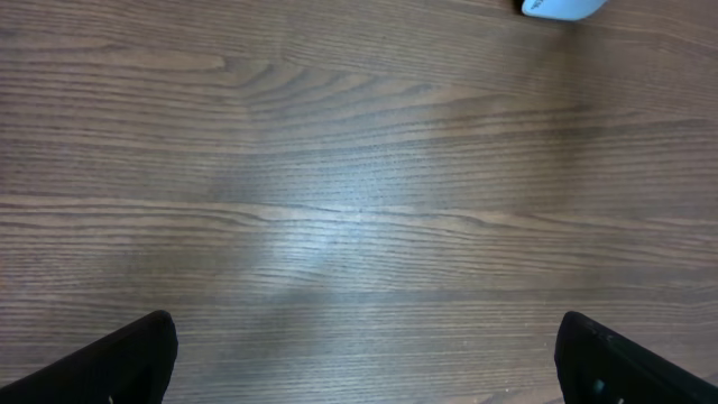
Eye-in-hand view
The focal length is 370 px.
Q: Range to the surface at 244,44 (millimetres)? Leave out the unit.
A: 305
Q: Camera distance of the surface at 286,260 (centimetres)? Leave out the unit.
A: 29.2
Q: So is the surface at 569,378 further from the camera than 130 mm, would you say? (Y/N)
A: N
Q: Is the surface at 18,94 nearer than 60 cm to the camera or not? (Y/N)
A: Y
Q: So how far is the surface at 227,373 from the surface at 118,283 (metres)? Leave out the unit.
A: 0.103
